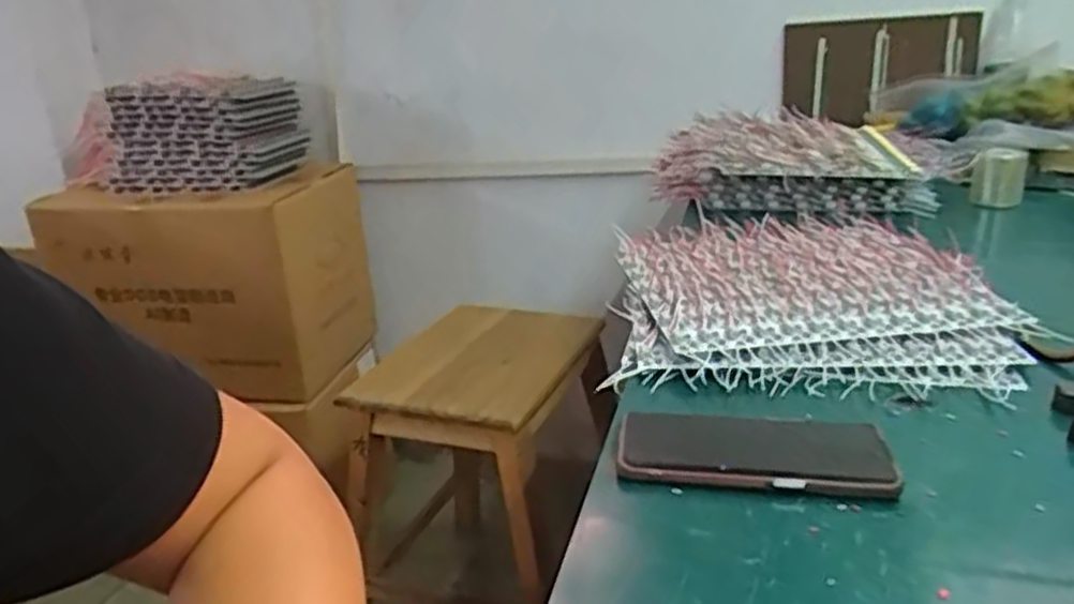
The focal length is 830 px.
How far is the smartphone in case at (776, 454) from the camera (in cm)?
51.9
